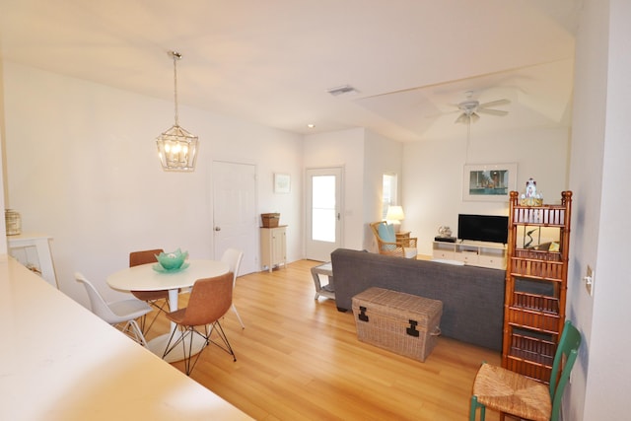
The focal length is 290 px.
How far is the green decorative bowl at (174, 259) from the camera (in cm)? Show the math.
Opposite edges: (157, 261), (188, 254)
Physical span ≈ 29.4 cm
Span in pixels = √((188 − 157)² + (261 − 254)²) = 32 px
Depth = focal length × physical span ÷ span in pixels = 290 × 29.4 ÷ 32 = 266.4 cm
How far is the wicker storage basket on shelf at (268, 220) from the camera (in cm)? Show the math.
Opposite edges: (260, 218), (279, 218)
Physical span ≈ 36.1 cm
Span in pixels = 279 − 260 = 19 px
Depth = focal length × physical span ÷ span in pixels = 290 × 36.1 ÷ 19 = 551.0 cm
